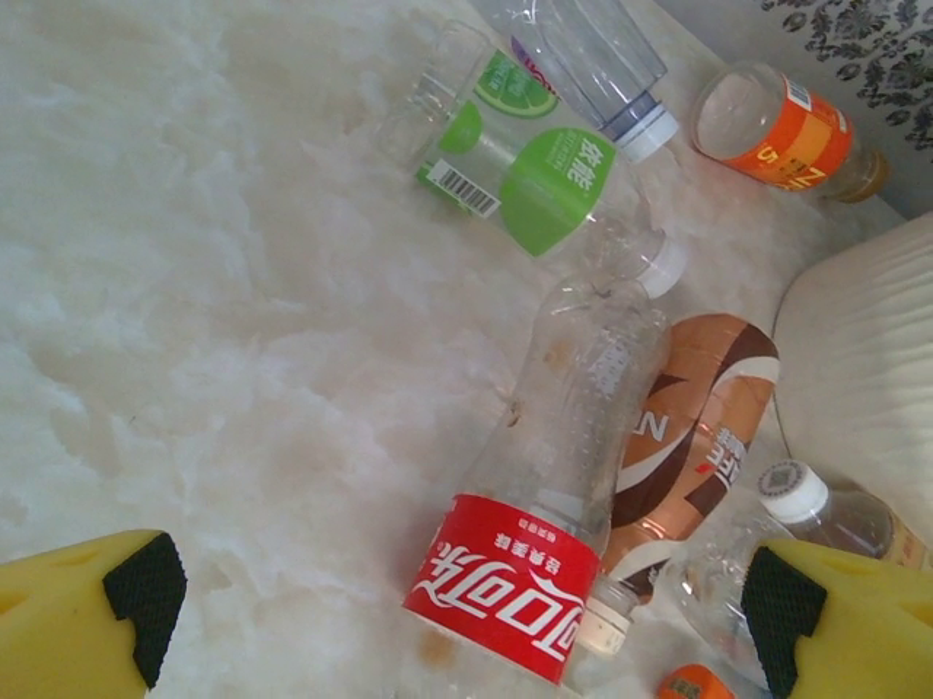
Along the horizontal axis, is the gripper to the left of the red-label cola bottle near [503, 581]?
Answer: yep
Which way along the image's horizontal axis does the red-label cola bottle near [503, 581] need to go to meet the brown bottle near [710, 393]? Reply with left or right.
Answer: right
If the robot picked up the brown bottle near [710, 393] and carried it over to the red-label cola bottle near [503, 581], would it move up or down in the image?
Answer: down
